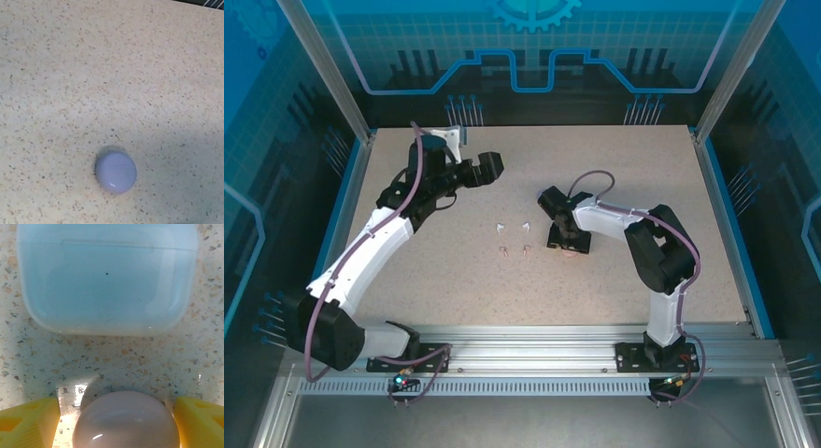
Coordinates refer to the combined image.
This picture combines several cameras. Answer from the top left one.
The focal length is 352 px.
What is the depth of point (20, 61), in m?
0.432
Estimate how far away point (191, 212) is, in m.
0.447
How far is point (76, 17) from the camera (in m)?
0.515
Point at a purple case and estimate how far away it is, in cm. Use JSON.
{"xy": [115, 172], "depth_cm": 40.0}
